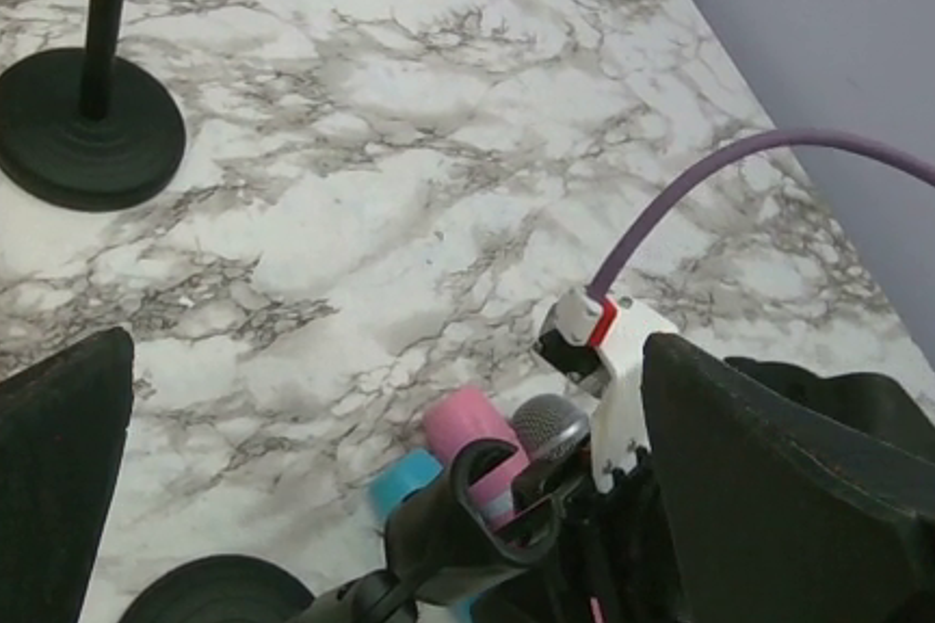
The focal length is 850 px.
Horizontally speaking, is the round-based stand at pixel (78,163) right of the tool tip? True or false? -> False
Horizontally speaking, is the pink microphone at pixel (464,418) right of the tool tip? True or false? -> True
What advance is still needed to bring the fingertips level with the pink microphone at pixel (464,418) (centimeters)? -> 14.8 cm
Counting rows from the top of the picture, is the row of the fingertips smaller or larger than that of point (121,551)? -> Smaller
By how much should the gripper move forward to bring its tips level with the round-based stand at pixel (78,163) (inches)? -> 10.3 in
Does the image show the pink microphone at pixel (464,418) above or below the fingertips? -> Below
